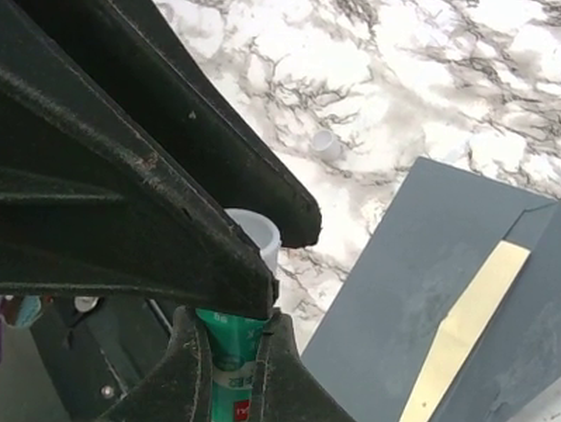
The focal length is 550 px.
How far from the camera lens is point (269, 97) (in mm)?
549

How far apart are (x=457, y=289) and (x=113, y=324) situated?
31.6 cm

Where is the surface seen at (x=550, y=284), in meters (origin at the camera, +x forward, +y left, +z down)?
(0.349, -0.170, 0.047)

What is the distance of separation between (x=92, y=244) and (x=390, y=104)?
0.400 meters

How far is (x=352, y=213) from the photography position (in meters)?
0.451

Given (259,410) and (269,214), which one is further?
(269,214)

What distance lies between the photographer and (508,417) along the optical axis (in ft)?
1.052

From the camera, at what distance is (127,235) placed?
112 millimetres

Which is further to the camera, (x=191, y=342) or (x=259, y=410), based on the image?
(x=191, y=342)

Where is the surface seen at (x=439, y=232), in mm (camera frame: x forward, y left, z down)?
(409, -117, 16)

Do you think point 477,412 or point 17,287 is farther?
point 477,412

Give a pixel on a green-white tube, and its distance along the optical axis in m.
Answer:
(232, 372), 0.100 m

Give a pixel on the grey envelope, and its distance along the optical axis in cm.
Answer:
(411, 297), 39.7 cm

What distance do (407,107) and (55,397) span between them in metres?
0.417

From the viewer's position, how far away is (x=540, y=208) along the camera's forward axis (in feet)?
1.260

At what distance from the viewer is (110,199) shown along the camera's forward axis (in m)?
0.106

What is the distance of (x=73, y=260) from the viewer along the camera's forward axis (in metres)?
0.119

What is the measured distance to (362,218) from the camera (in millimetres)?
445

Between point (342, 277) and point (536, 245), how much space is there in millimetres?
140
